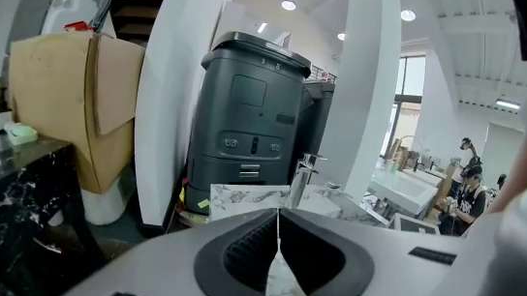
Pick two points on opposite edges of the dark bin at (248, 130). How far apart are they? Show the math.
Physical span: about 53.7 cm
Edges: (193, 118), (297, 134)
Span in pixels = sqrt((297 - 193)^2 + (134 - 118)^2) = 105 px
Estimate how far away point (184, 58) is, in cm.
61.8
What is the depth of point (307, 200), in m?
0.461
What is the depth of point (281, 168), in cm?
82.0
